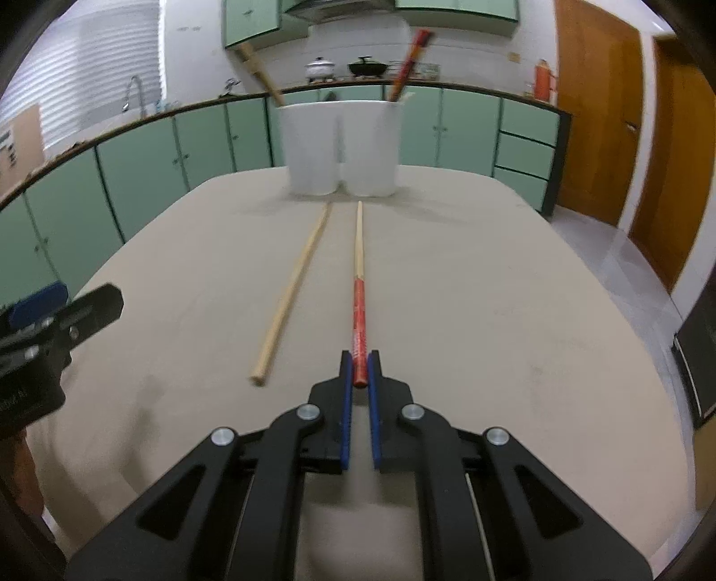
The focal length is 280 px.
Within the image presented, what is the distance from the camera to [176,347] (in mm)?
147

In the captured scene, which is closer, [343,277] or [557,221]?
[343,277]

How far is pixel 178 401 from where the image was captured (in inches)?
4.64

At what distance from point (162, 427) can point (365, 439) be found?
10.7 cm

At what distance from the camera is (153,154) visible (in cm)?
99.8

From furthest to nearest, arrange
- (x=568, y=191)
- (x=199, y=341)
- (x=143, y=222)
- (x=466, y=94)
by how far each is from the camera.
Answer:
(x=568, y=191) → (x=466, y=94) → (x=143, y=222) → (x=199, y=341)

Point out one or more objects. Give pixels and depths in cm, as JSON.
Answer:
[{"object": "beige table", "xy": [492, 313], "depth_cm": 16.8}, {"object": "white two-part utensil holder", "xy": [343, 148], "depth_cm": 29.8}, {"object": "plain wooden chopstick", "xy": [293, 286], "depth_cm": 18.6}, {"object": "red-handled chopstick", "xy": [359, 309], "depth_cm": 16.1}]

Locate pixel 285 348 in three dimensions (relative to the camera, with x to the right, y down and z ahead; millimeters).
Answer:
(-42, 32, 150)

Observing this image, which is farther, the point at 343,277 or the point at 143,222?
the point at 143,222

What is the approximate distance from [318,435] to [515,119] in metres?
1.80

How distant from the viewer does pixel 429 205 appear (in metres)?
0.31

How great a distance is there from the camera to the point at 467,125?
52.77 inches

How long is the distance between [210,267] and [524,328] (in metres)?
0.25

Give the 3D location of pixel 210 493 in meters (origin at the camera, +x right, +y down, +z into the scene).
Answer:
(-0.033, 0.045, 0.042)

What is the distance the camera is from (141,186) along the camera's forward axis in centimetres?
100.5

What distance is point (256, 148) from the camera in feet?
5.79

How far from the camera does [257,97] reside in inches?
61.68

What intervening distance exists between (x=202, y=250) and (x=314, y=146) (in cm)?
17.8
